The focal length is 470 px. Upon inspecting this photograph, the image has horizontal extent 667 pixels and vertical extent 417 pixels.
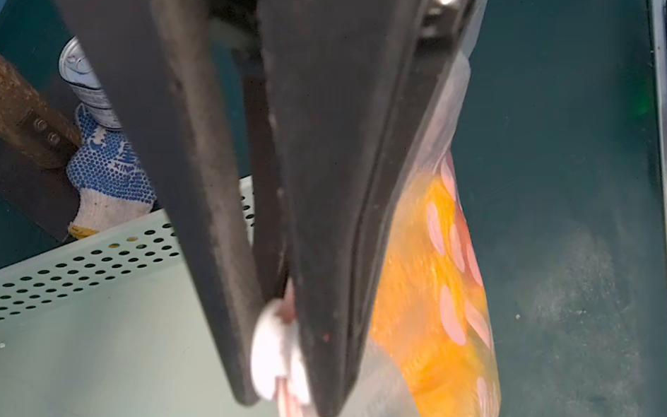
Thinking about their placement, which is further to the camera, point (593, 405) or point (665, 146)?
point (665, 146)

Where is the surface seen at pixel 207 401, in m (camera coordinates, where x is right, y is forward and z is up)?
(-0.099, 0.369, -0.139)

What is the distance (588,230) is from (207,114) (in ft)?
1.30

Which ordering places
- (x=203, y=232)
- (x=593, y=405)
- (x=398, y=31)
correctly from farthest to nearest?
(x=593, y=405)
(x=203, y=232)
(x=398, y=31)

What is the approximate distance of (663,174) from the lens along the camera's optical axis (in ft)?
1.32

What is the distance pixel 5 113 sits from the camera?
0.37m

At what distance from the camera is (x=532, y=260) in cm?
39.2

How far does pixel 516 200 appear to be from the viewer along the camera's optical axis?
16.12 inches

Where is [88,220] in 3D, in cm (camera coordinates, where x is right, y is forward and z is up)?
(-22.3, 41.7, -1.0)

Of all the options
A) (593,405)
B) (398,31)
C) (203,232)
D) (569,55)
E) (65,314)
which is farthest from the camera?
(569,55)

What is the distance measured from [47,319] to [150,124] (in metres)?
0.41

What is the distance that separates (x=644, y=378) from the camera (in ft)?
1.18

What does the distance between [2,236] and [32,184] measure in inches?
2.03

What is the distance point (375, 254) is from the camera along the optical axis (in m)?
0.07

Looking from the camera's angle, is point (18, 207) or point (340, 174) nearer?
point (340, 174)

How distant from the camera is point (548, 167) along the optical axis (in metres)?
0.42

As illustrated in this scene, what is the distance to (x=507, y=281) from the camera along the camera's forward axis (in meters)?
0.39

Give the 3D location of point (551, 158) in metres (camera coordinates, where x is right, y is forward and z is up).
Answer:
(0.185, 0.419, 0.040)

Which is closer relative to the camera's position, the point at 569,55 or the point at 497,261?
the point at 497,261

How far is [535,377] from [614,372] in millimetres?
55

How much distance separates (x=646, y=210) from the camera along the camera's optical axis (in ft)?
1.31

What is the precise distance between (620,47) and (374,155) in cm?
48.5

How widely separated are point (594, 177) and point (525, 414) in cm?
18.8
